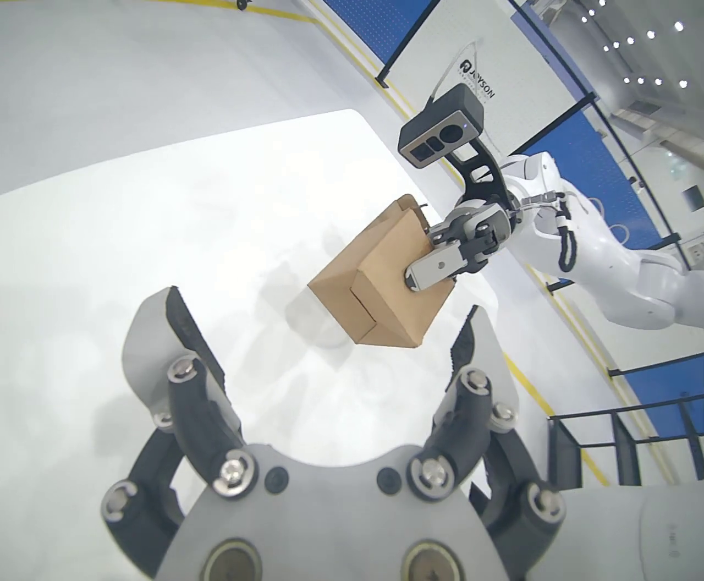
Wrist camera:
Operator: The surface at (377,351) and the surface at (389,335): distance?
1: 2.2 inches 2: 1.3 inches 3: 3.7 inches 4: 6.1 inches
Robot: 4
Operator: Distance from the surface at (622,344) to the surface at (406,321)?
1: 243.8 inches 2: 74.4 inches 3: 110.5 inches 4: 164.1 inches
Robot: 4
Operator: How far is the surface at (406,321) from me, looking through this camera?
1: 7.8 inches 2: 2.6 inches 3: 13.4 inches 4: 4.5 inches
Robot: 1
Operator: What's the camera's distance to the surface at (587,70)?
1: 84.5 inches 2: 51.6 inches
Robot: 1
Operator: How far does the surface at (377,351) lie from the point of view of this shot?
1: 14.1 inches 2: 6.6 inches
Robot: 1
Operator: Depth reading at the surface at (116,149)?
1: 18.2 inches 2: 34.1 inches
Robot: 2
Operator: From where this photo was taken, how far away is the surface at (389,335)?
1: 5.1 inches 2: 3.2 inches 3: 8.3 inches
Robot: 3
